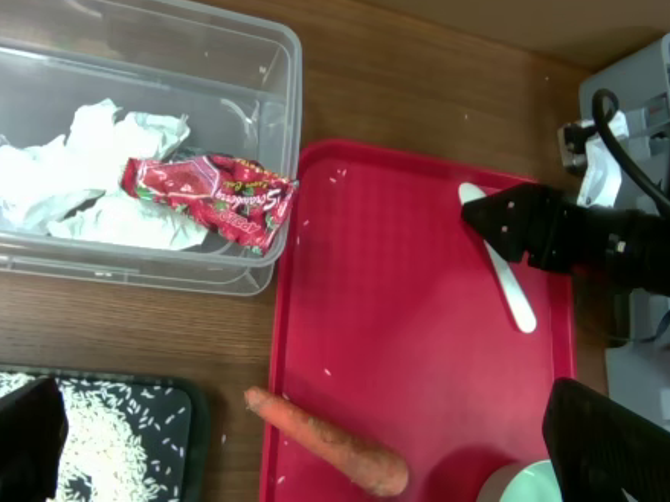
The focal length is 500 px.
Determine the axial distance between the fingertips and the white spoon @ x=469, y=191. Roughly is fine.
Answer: Approx. 40 cm.
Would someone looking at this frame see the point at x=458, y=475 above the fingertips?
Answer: No.
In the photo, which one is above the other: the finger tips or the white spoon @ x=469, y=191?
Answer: The white spoon @ x=469, y=191 appears above the finger tips in the photo.
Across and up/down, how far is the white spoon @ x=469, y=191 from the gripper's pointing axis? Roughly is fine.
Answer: It's 16 cm to the right and 11 cm down in the gripper's frame.
